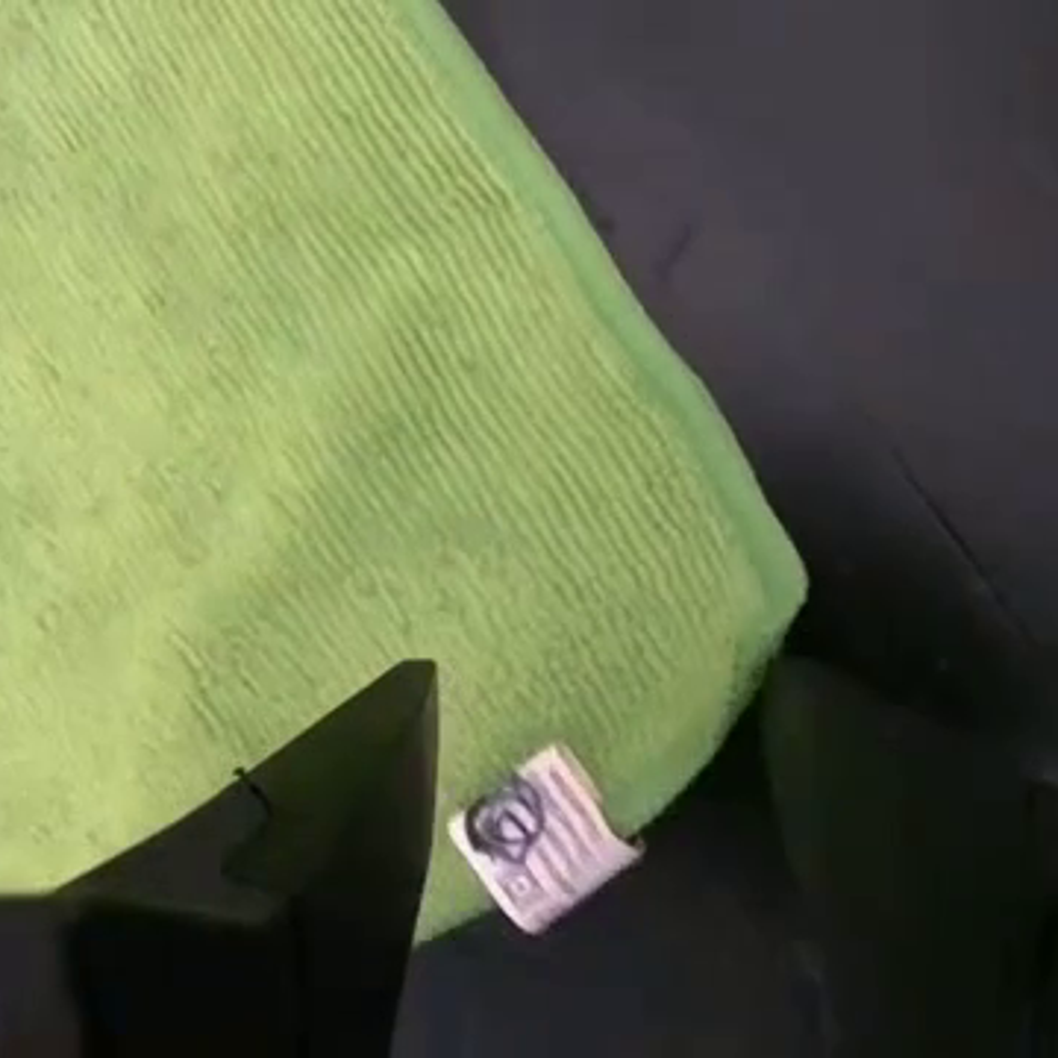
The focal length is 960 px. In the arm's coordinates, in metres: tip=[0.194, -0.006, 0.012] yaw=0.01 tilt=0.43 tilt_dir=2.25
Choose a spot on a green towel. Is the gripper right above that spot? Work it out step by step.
Green towel: at (133, 401)
Spot straight below the gripper: (627, 669)
Gap right in the picture ≈ -0.077 m
Gap up in the picture ≈ 0.038 m
Picture right, in the arm's axes = (cos(yaw), sin(yaw)) = (cos(0.01), sin(0.01)) = (1.000, 0.010)
Picture up, in the arm's axes = (-sin(yaw), cos(yaw)) = (-0.010, 1.000)
Move = gap right × picture right + gap up × picture up = -0.077 × (1.000, 0.010) + 0.038 × (-0.010, 1.000) = (-0.077, 0.037) m
Goal = tip + move = (0.194, -0.006) + (-0.077, 0.037) = (0.117, 0.031) m
Length of the move = √((-0.077)² + 0.037²) = 0.085 m
Lined up (within 0.02 m)? 0.085 ≥ 0.02, so no
